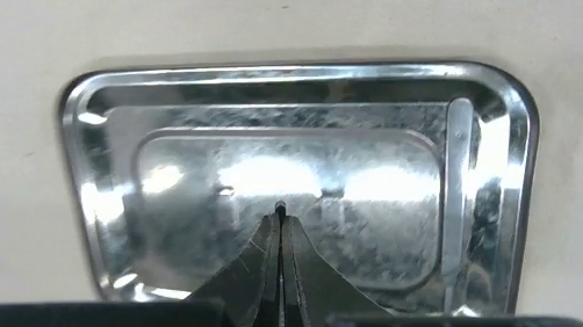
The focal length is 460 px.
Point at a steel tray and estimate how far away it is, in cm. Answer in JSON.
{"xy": [401, 164], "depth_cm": 22.6}
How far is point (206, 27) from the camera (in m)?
0.223
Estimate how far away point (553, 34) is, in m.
0.192
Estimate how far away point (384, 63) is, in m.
0.210
